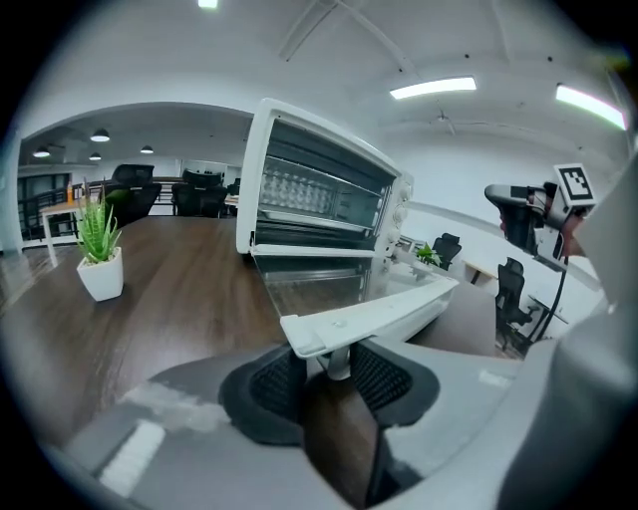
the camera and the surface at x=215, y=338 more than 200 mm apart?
Nope.
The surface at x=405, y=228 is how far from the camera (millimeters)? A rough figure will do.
Approximately 2871 mm.
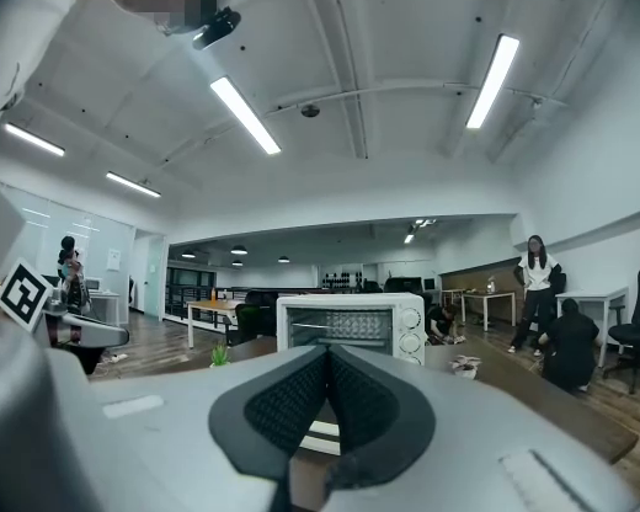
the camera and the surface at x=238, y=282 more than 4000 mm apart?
Yep.
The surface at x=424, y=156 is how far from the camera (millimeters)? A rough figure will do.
Approximately 2704 mm.
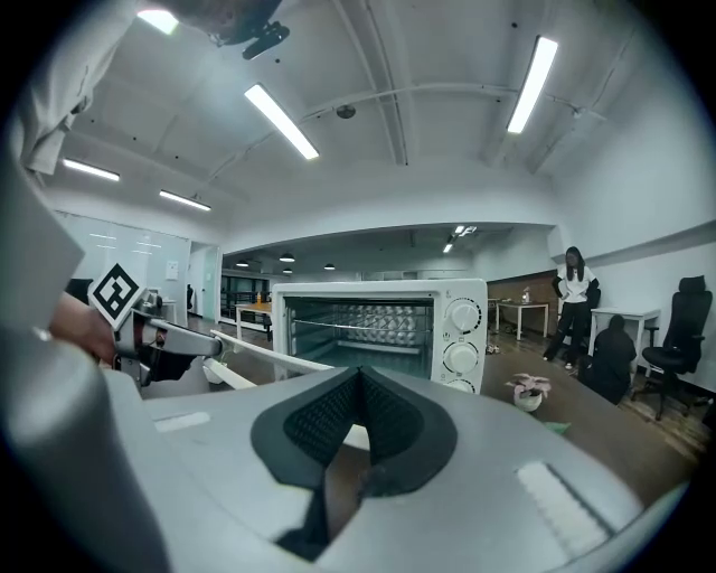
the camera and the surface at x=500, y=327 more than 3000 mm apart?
Yep.
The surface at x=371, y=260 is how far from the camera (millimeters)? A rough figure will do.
Approximately 4464 mm.
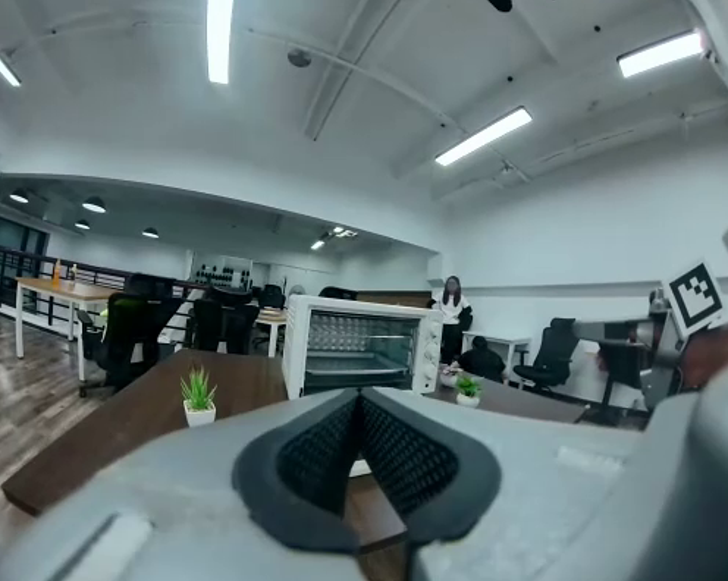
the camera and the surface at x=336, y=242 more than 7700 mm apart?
Nope.
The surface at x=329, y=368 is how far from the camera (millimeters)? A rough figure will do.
Approximately 594 mm.
